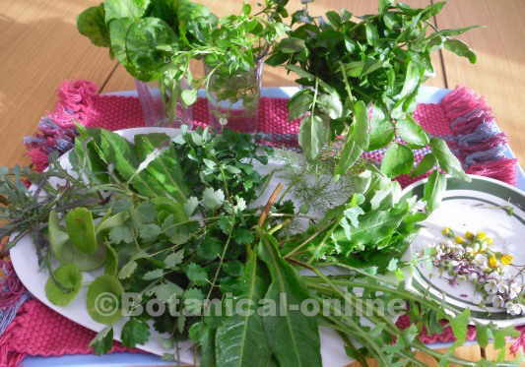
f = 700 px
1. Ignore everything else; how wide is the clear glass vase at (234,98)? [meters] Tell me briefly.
Best guess: 0.066 metres.
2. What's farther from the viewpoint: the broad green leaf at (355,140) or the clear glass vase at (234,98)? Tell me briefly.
The clear glass vase, by depth.
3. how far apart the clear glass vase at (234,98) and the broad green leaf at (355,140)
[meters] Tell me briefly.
0.202 metres
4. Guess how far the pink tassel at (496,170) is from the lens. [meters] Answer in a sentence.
It's 0.853 metres away.
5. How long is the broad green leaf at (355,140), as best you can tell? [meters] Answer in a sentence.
It's about 0.068 metres long.
